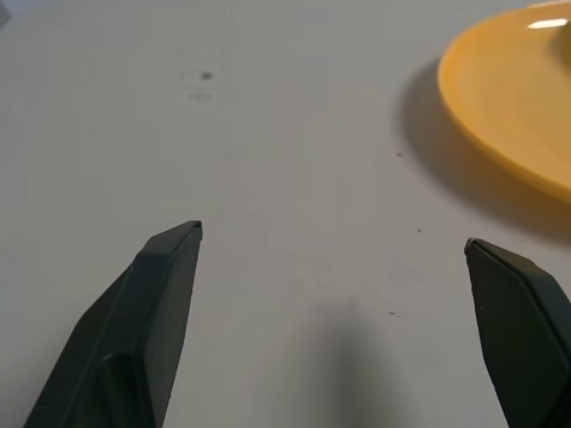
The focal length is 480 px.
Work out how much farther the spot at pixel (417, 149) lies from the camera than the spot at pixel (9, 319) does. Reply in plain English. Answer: By about 4.6 cm.
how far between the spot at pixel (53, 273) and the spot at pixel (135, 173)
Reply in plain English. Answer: Somewhere around 6.1 cm.
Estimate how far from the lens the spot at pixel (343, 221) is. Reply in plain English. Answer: I'd estimate 19.4 cm.
